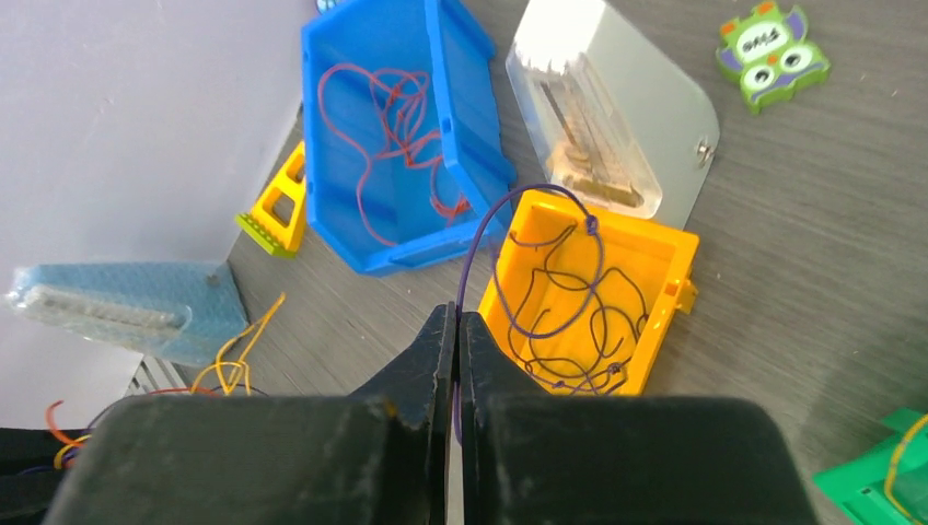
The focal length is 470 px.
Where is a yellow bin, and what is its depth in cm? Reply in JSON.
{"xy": [594, 360], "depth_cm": 36.5}
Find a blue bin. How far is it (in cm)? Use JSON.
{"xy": [410, 35], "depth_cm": 45.3}
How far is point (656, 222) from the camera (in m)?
0.303
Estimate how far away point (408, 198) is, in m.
0.483
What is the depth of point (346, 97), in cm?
46.6
